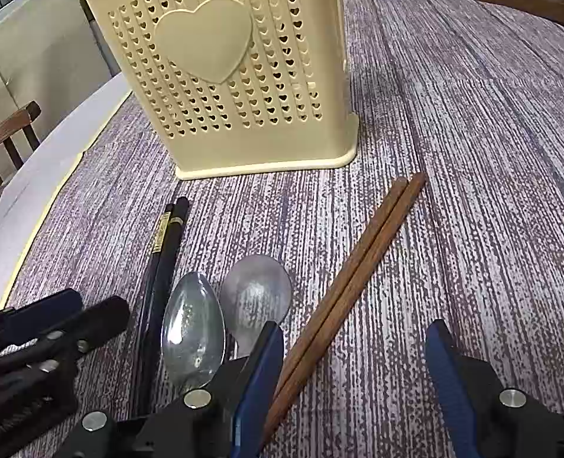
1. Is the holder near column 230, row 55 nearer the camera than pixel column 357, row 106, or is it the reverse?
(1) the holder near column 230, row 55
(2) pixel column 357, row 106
(1)
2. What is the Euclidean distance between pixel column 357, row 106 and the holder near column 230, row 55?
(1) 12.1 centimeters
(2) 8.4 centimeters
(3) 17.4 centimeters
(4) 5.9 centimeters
(1)
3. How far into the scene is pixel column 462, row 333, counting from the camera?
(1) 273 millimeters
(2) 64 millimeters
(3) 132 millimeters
(3)
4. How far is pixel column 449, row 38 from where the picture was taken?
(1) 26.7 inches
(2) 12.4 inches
(2)
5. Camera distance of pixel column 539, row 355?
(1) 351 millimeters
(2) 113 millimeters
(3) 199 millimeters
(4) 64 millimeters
(2)
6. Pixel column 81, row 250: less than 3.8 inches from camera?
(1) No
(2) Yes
(1)
